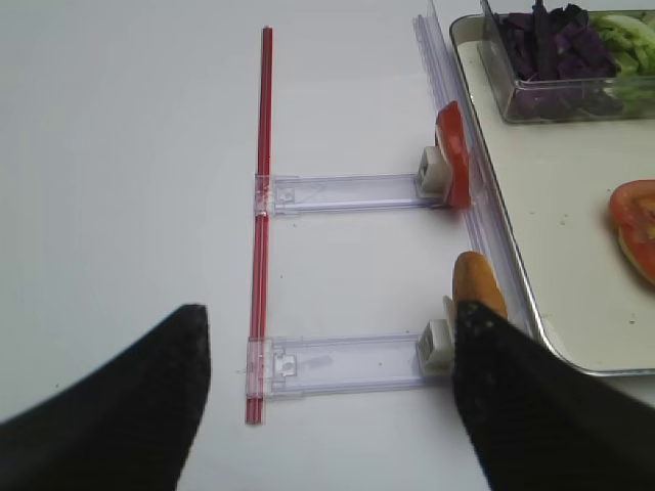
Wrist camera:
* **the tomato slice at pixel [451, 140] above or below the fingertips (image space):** above
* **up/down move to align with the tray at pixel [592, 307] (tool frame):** down 11.5 cm
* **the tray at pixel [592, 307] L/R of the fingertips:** right
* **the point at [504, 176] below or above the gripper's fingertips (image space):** above
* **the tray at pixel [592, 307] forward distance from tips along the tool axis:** 20.4 cm
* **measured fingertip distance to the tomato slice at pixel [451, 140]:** 27.3 cm
